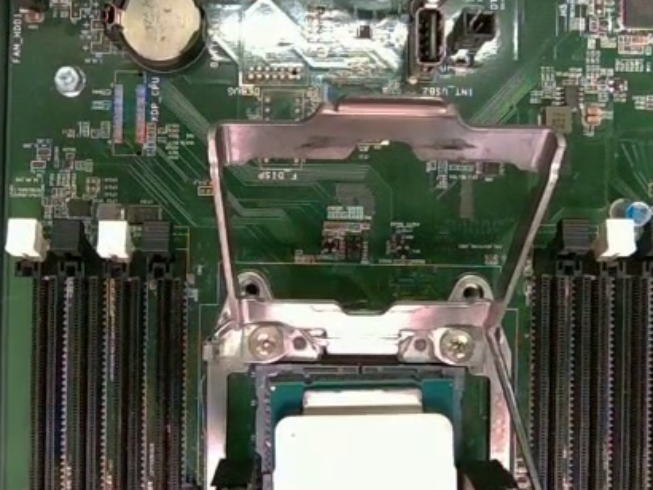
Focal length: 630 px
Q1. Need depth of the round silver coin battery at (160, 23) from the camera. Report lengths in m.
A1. 0.15 m

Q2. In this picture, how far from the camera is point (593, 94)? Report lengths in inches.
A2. 6 in

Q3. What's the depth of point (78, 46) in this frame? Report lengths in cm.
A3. 16 cm

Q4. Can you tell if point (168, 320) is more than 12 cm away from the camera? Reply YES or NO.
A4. YES

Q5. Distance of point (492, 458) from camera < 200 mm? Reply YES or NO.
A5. YES

